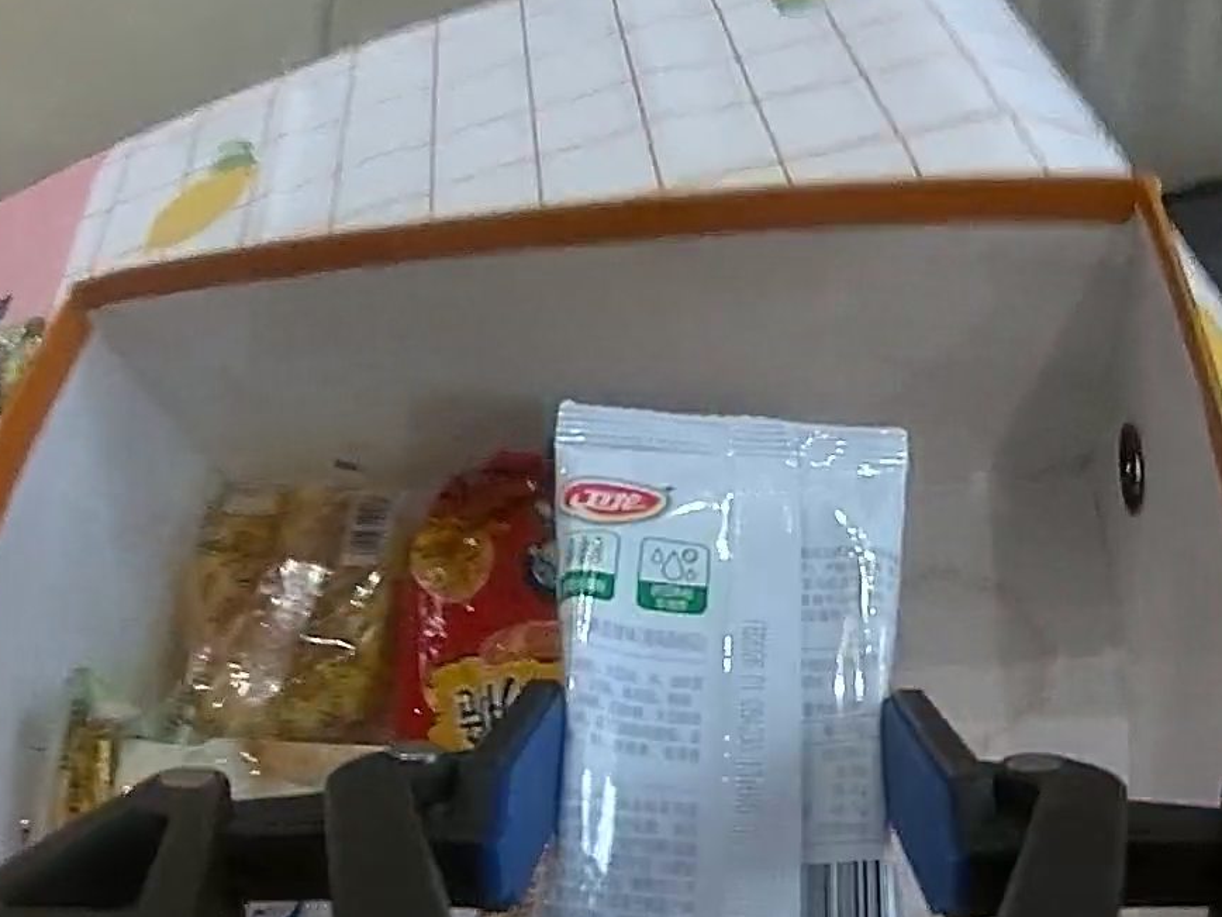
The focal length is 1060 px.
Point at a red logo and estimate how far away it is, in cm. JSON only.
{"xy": [607, 500], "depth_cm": 14.9}
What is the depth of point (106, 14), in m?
0.63
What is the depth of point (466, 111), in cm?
46.1
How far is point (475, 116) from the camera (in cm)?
45.6
